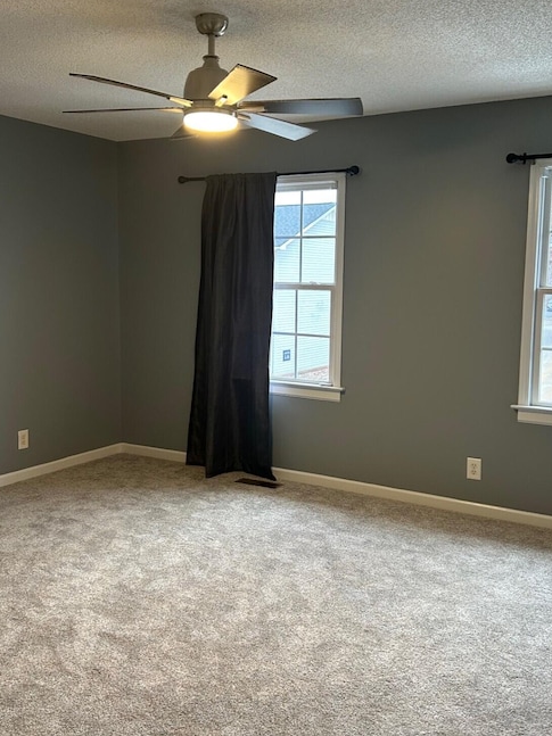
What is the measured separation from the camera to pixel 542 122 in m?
3.86

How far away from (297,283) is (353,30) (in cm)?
214

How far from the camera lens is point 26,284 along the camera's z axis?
480cm

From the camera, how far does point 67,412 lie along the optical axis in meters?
5.21

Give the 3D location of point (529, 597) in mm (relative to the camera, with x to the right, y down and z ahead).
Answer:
(1164, 1052, 3197)

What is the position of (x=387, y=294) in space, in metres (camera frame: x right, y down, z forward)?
(0.71, -0.47, 4.42)

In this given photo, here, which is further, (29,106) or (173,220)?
(173,220)

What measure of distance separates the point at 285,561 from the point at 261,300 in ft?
6.21

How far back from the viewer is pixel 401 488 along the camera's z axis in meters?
4.53

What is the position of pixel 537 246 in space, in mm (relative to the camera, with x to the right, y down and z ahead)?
(1499, -698, 3938)

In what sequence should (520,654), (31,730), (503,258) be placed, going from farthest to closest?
(503,258) > (520,654) > (31,730)

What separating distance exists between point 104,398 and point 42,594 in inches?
98.1

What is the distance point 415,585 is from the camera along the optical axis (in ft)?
10.9

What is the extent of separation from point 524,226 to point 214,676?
9.53ft

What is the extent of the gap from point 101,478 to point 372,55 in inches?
130

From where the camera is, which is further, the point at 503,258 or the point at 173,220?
the point at 173,220

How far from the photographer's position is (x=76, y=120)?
15.2ft

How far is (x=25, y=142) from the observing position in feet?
15.4

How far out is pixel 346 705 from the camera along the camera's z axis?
93.8 inches

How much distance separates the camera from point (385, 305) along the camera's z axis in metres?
4.44

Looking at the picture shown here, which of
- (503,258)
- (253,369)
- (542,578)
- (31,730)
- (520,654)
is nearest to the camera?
(31,730)

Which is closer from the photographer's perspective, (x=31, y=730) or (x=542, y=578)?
(x=31, y=730)

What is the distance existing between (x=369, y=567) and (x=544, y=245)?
2060mm
